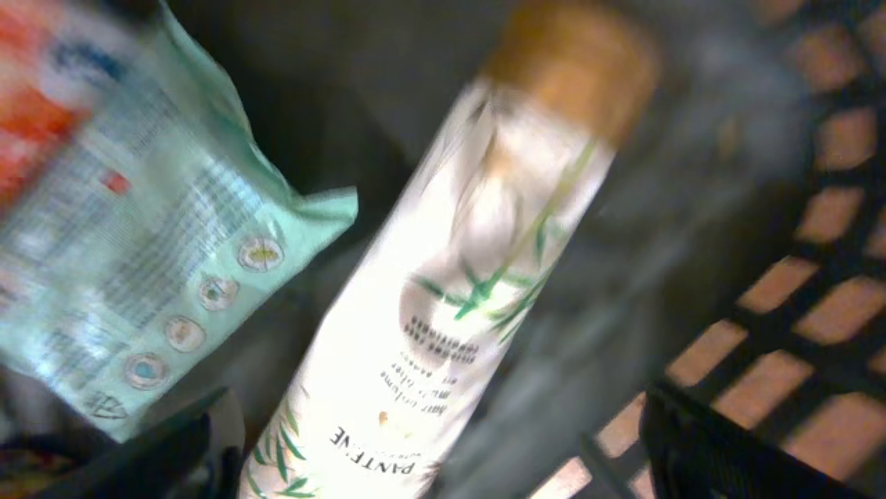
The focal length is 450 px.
the pale green soft pack at 154,264 fingertip range = 10.5 centimetres.
